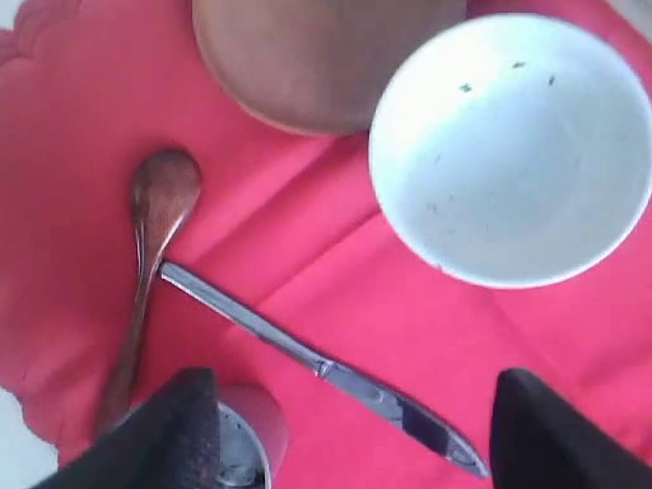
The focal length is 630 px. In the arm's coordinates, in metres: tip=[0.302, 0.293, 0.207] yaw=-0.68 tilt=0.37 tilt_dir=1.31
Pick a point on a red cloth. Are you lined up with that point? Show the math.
Red cloth: at (651, 340)
Where the gripper would land: (412, 296)
Offset right in the image ≈ 0.120 m
Offset up in the image ≈ -0.018 m
Image right, in the arm's axes = (cos(yaw), sin(yaw)) = (cos(-0.68), sin(-0.68)) = (0.778, -0.629)
Image up, in the arm's axes = (-sin(yaw), cos(yaw)) = (0.629, 0.778)
Move = offset right * image right + offset up * image up = 0.120 * (0.778, -0.629) + (-0.018) * (0.629, 0.778) = (0.082, -0.089) m
Goal = tip + move = (0.302, 0.293) + (0.082, -0.089) = (0.384, 0.204) m
Distance to move = sqrt(0.082^2 + (-0.089)^2) = 0.121 m
Lined up (within 0.02 m)? 0.121 >= 0.02, so no
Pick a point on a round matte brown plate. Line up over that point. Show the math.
Round matte brown plate: at (306, 37)
Where the gripper would land: (412, 296)
Offset right in the image ≈ -0.063 m
Offset up in the image ≈ 0.141 m
Image right, in the arm's axes = (cos(yaw), sin(yaw)) = (cos(-0.68), sin(-0.68)) = (0.778, -0.629)
Image up, in the arm's axes = (-sin(yaw), cos(yaw)) = (0.629, 0.778)
Move = offset right * image right + offset up * image up = -0.063 * (0.778, -0.629) + 0.141 * (0.629, 0.778) = (0.040, 0.149) m
Goal = tip + move = (0.302, 0.293) + (0.040, 0.149) = (0.342, 0.442) m
Distance to move = sqrt(0.040^2 + 0.149^2) = 0.154 m
Lined up before moving (within 0.02 m)? 0.154 >= 0.02, so no
